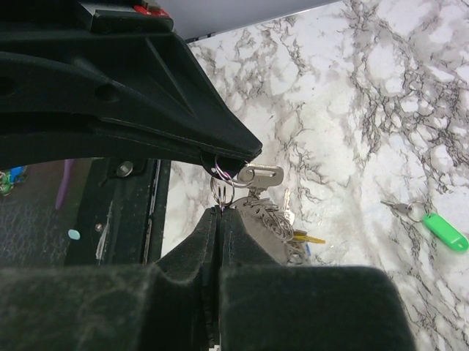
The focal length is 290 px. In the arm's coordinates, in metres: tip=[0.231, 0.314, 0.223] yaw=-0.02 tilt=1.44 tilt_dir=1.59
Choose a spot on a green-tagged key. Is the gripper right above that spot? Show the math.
Green-tagged key: at (456, 241)
Going straight down, the gripper lands at: (277, 291)
Offset right in the picture ≈ 0.189 m
Offset up in the picture ≈ 0.036 m
Picture right, in the arm's axes = (cos(yaw), sin(yaw)) = (cos(-0.02), sin(-0.02)) = (1.000, -0.020)
Picture up, in the arm's axes = (-sin(yaw), cos(yaw)) = (0.020, 1.000)
Move = offset right · picture right + offset up · picture up = 0.189 · (1.000, -0.020) + 0.036 · (0.020, 1.000) = (0.190, 0.032) m
New position = tip + move = (0.231, 0.314) + (0.190, 0.032) = (0.421, 0.346) m
Length of the move = √(0.190² + 0.032²) = 0.193 m
Lined up (within 0.02 m)? 0.193 ≥ 0.02, so no
